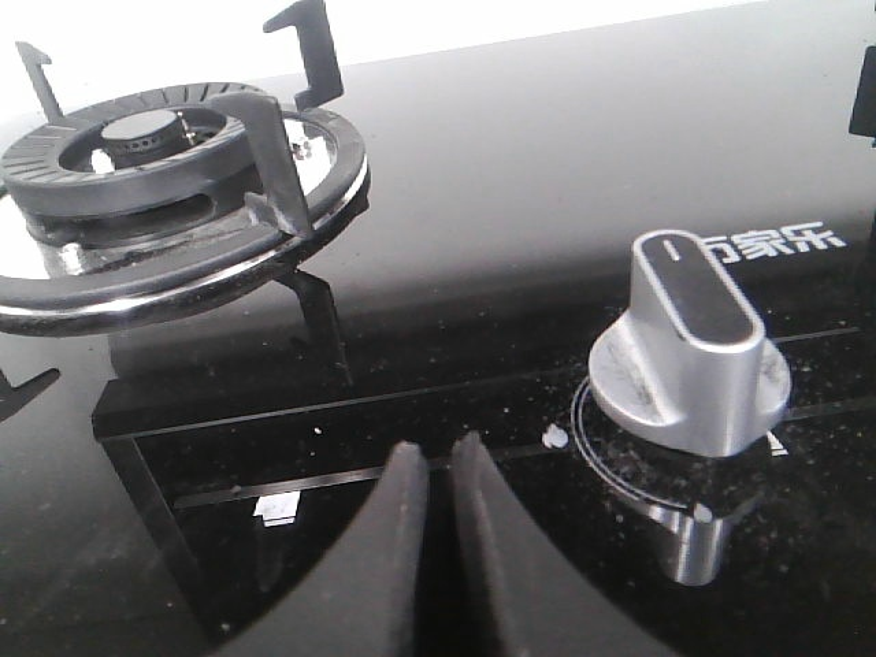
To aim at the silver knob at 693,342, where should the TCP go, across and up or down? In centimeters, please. 5.5 cm to the right / 1.3 cm up
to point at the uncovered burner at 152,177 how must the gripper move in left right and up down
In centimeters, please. 11.1 cm to the left / 2.3 cm up
